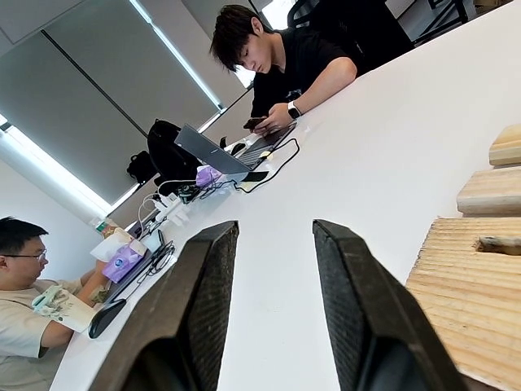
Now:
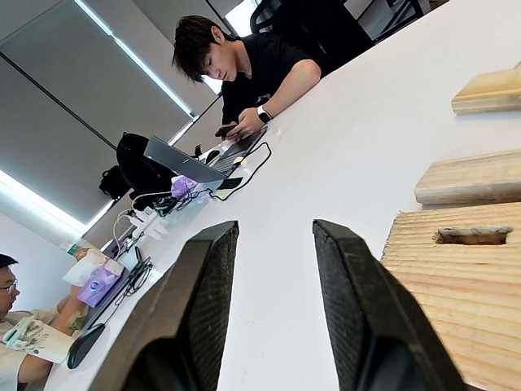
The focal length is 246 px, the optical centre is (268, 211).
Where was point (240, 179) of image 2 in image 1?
[266, 173]
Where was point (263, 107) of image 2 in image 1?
[294, 103]
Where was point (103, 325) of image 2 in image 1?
[125, 301]
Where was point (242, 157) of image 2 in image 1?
[269, 152]
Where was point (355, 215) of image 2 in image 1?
[387, 217]
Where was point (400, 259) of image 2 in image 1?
[437, 264]
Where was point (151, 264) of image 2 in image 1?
[173, 247]
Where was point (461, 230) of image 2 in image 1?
[503, 240]
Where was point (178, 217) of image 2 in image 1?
[200, 205]
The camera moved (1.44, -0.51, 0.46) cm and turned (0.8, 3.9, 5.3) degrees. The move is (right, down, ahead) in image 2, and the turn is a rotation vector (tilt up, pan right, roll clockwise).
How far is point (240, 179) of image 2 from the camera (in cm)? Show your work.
Same point in image 1: (266, 173)
Lens distortion: small
Corrected for the turn = (266, 173) rotated by (-0.8, -3.9, -5.3) degrees = (246, 178)
Parallax in x = 246 − 240 = 6 px, too small to triangulate
Estimated depth ≈ 66.2 cm
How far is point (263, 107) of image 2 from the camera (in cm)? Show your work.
Same point in image 1: (294, 103)
Lens distortion: small
Corrected for the turn = (294, 103) rotated by (-0.8, -3.9, -5.3) degrees = (267, 106)
Parallax in x = 267 − 263 = 4 px, too small to triangulate
Estimated depth ≈ 89.1 cm
